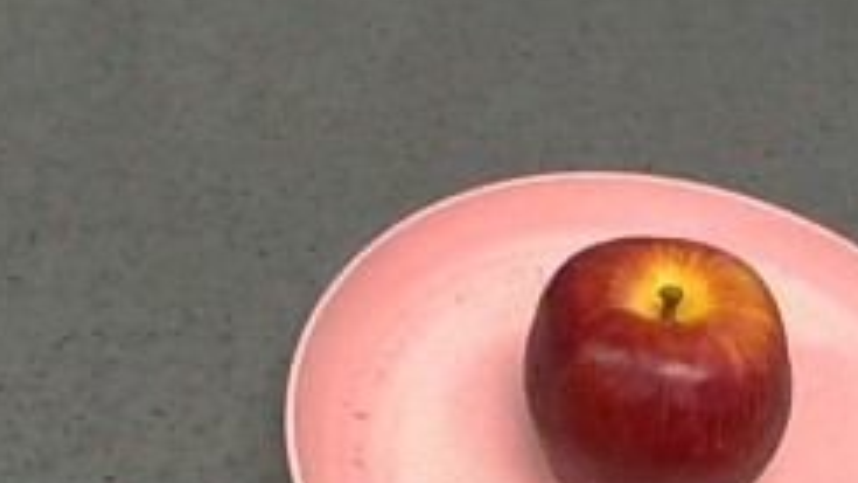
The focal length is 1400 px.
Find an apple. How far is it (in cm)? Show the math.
Pixel: (656, 369)
Edges: (523, 383), (789, 383)
Size in pixels = 789 - 523 = 266 px
Real size: about 7.4 cm
Depth = focal length * real size / size in pixels = 1400 * 7.4 / 266 = 38.9 cm
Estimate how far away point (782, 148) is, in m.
0.589
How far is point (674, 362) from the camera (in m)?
0.381
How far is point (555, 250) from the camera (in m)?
0.501
